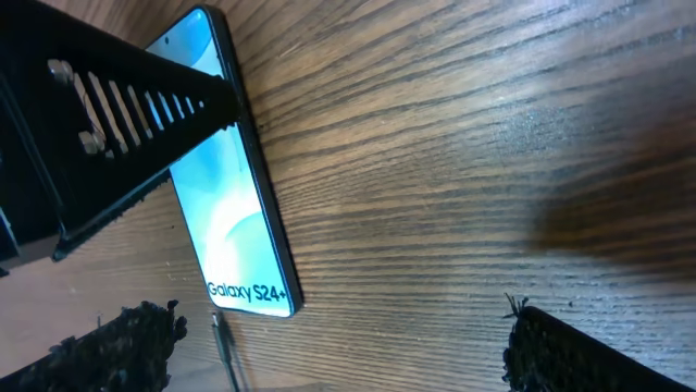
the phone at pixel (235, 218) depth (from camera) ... 7 inches
